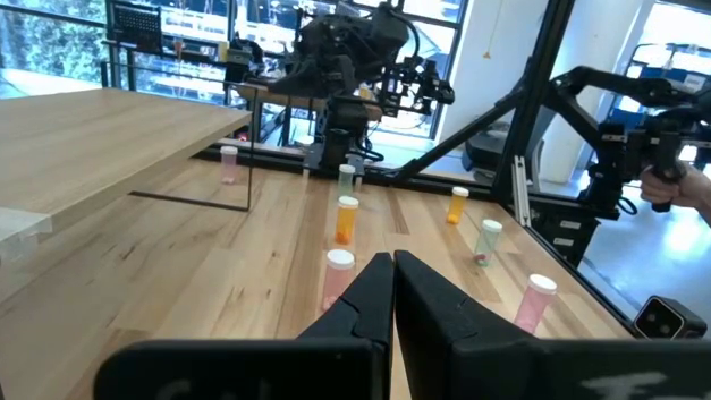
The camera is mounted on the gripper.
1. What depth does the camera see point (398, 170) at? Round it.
About 79cm.
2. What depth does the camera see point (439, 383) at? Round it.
About 6cm.
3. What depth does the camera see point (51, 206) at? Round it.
About 18cm.
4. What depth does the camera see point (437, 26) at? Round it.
About 430cm.
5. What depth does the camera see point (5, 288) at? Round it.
About 32cm.
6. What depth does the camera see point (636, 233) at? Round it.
About 328cm.
